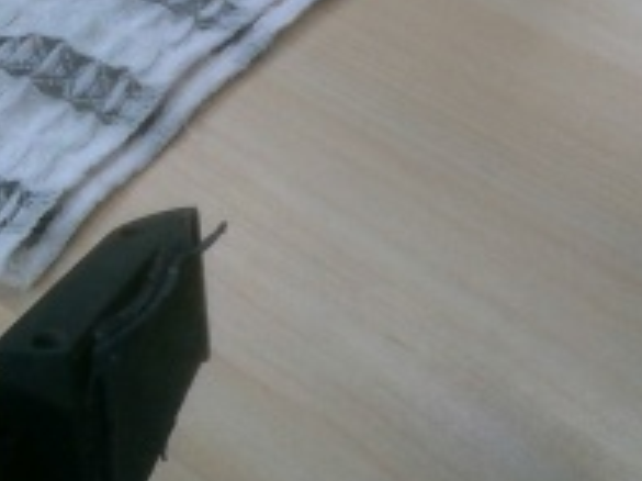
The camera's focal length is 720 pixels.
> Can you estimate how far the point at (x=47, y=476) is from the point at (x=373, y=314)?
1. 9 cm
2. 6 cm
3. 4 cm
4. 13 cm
1
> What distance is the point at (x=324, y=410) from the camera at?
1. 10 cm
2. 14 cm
2
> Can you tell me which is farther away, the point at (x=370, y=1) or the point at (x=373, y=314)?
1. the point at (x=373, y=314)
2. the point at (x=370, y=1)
2
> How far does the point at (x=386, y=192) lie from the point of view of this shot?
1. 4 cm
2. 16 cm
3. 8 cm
2
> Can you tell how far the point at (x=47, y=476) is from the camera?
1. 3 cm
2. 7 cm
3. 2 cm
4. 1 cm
2
